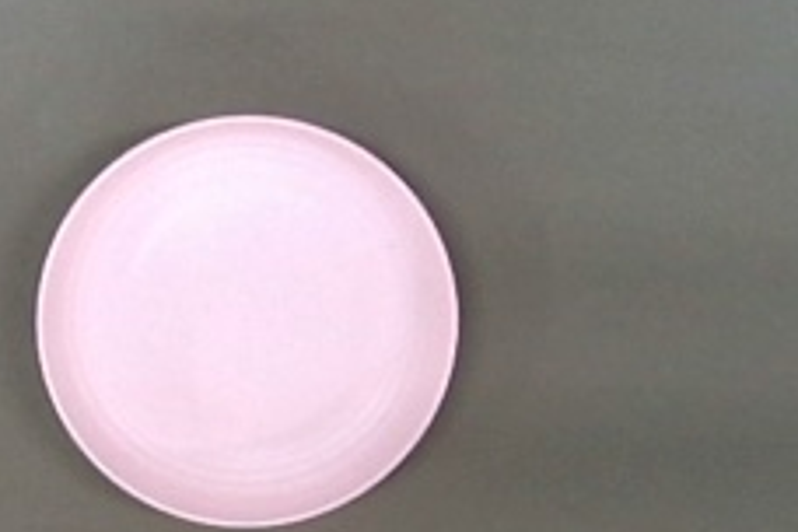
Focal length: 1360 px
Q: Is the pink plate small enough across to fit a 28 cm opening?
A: yes
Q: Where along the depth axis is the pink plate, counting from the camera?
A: Approximately 66.2 cm.
